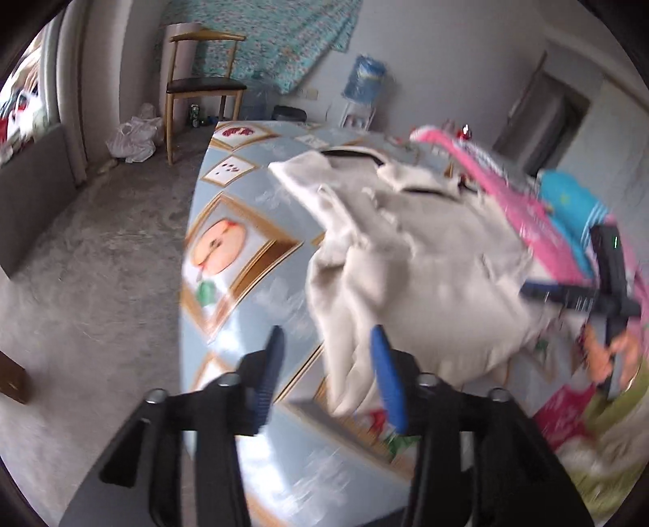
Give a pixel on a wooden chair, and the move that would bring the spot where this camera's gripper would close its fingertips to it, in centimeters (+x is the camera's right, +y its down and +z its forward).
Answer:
(203, 85), offset (-59.3, -95.1, 72.2)

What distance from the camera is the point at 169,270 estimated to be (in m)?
0.702

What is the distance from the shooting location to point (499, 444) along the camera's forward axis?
1.71 inches

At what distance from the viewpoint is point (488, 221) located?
440 mm

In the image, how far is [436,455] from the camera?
45mm

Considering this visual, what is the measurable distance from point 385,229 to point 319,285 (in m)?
0.106

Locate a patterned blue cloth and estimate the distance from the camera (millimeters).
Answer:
[243, 203], 277 millimeters

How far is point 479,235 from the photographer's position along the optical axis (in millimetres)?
369

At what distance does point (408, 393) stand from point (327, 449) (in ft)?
0.363

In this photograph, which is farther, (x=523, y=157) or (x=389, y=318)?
(x=523, y=157)

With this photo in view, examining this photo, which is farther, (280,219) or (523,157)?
(523,157)

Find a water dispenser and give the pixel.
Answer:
[361, 93]

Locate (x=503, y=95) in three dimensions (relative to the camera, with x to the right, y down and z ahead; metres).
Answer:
(1.942, -1.937, 1.660)

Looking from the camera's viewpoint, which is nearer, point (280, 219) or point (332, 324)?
point (332, 324)

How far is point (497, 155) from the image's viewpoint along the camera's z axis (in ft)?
3.013

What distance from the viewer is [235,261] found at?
0.228m

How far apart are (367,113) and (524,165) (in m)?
2.736

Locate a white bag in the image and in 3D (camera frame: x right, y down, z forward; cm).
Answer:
[134, 138], at (-104.2, -73.8, 91.4)

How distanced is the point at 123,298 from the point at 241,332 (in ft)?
2.244

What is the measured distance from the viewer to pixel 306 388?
0.166 metres

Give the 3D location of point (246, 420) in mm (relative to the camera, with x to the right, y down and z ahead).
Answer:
(-24, 45, 64)
